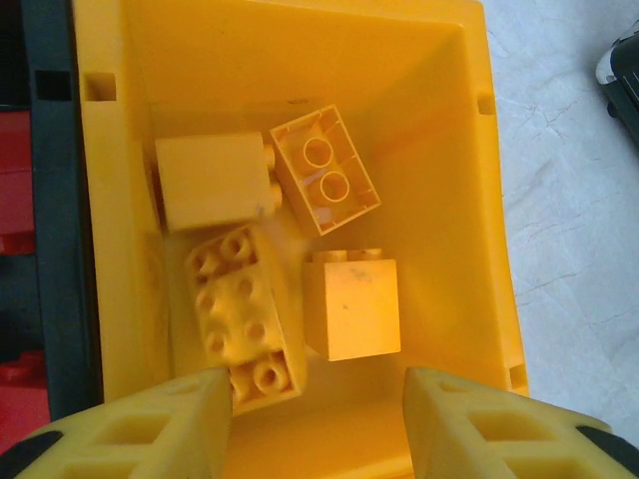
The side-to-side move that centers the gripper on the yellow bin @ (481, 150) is 2.1in to the right.
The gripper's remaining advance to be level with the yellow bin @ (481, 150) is 2.3in.
